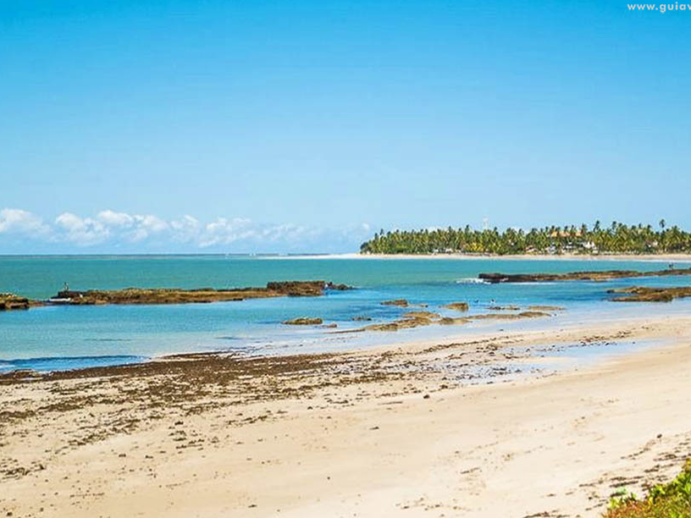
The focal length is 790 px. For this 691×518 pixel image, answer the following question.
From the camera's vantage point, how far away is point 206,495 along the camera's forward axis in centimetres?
1295

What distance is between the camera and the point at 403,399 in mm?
20977

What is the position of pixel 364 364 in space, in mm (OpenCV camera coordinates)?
(717, 3969, 29626)

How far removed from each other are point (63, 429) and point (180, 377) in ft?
29.8

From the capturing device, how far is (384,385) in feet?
78.2

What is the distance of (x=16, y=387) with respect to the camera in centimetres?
2638

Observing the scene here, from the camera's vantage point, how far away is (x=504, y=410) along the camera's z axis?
18.4 meters

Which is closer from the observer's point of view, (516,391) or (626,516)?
(626,516)

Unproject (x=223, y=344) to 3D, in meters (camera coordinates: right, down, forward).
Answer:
(-6.23, 4.38, 40.09)

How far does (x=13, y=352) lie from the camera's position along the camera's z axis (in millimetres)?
38146

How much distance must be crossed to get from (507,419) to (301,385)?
8816 millimetres

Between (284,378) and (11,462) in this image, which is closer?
(11,462)

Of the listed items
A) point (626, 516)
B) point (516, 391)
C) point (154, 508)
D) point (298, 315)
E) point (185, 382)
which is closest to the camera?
point (626, 516)

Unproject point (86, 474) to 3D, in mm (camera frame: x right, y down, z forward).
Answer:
(-4777, 3981, 14603)

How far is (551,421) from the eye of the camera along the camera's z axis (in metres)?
16.5

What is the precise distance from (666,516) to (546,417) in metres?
8.90

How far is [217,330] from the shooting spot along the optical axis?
158 ft

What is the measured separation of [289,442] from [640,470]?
24.7 ft

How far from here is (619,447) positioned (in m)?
13.2

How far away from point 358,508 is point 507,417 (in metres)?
6.82

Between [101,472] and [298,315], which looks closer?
[101,472]

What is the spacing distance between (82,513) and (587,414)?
10.3 meters

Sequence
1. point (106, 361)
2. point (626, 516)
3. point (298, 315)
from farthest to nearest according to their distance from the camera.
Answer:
point (298, 315)
point (106, 361)
point (626, 516)
